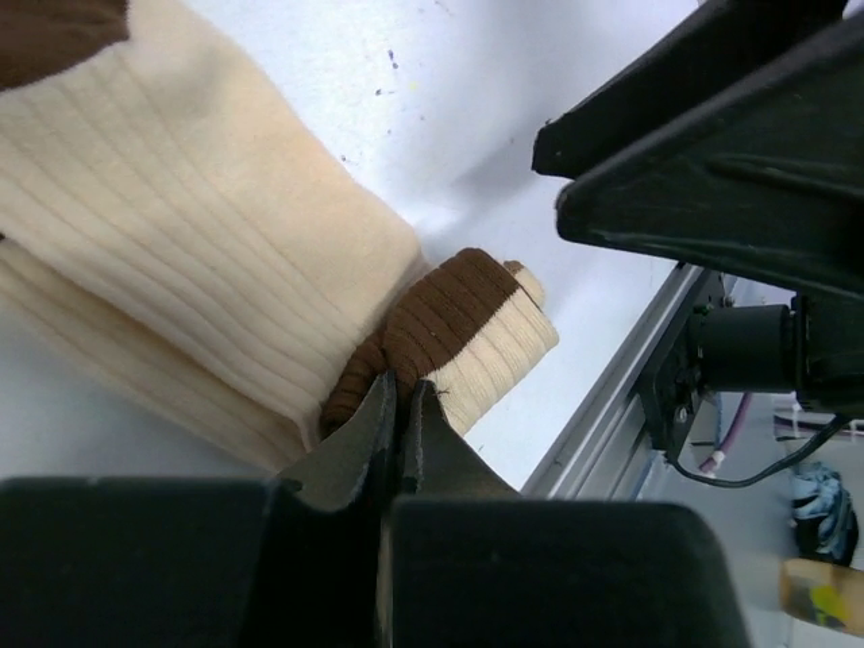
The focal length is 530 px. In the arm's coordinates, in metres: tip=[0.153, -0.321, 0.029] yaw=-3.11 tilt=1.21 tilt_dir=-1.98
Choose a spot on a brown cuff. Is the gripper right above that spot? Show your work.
Brown cuff: at (469, 330)
Where the gripper would land: (351, 390)
Error right in the image ≈ 0.009 m
Error up in the image ≈ 0.017 m
Image right, in the arm's axes = (cos(yaw), sin(yaw)) = (cos(-3.11), sin(-3.11)) = (-1.000, -0.032)
Image up, in the arm's axes = (-sin(yaw), cos(yaw)) = (0.032, -1.000)
Move = error right × image right + error up × image up = 0.009 × (-1.000, -0.032) + 0.017 × (0.032, -1.000) = (-0.008, -0.017) m
New position = tip + move = (0.153, -0.321) + (-0.008, -0.017) = (0.145, -0.338) m
Length of the move = √((-0.008)² + (-0.017)²) = 0.019 m
Lined up (within 0.02 m)? 0.019 < 0.02, so yes
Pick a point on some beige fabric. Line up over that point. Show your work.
Beige fabric: at (164, 178)
Where the gripper would land: (351, 390)
Error right in the image ≈ -0.066 m
Error up in the image ≈ 0.044 m
Image right, in the arm's axes = (cos(yaw), sin(yaw)) = (cos(-3.11), sin(-3.11)) = (-1.000, -0.032)
Image up, in the arm's axes = (-sin(yaw), cos(yaw)) = (0.032, -1.000)
Move = error right × image right + error up × image up = -0.066 × (-1.000, -0.032) + 0.044 × (0.032, -1.000) = (0.067, -0.042) m
New position = tip + move = (0.153, -0.321) + (0.067, -0.042) = (0.220, -0.363) m
Length of the move = √(0.067² + (-0.042)²) = 0.079 m
Lined up to begin with (within 0.02 m)? 0.079 ≥ 0.02, so no
